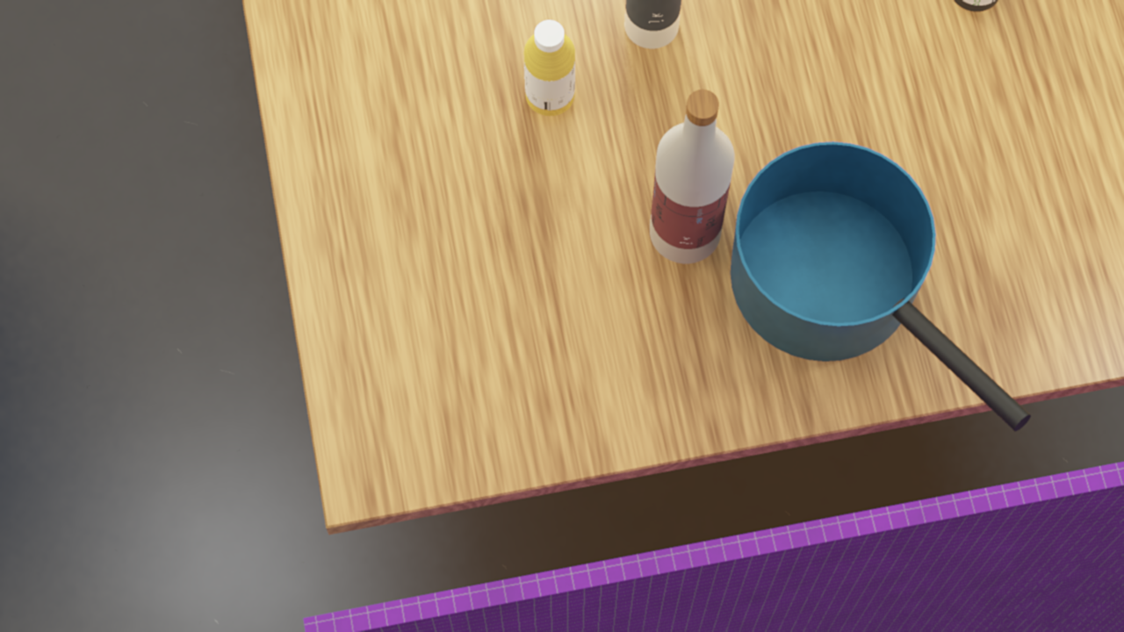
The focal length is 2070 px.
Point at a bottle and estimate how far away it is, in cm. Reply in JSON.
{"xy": [691, 183], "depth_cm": 200.1}
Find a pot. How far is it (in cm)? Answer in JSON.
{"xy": [843, 262], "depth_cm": 217.9}
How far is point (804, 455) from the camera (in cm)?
276.1
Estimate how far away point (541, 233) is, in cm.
219.5
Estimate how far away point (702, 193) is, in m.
2.01
